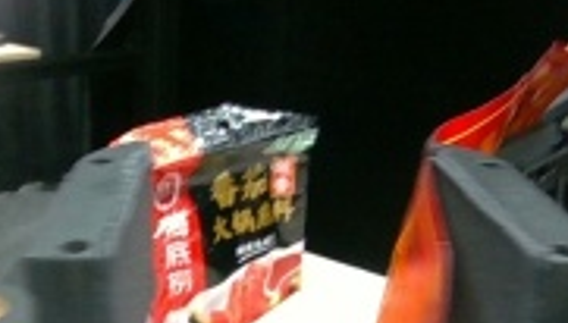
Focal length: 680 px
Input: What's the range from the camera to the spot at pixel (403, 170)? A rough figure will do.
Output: 130 centimeters
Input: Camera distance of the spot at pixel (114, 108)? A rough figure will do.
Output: 158 centimeters
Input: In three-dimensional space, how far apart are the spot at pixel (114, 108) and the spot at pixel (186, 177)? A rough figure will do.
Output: 119 centimeters
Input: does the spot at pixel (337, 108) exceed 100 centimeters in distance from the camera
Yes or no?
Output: Yes
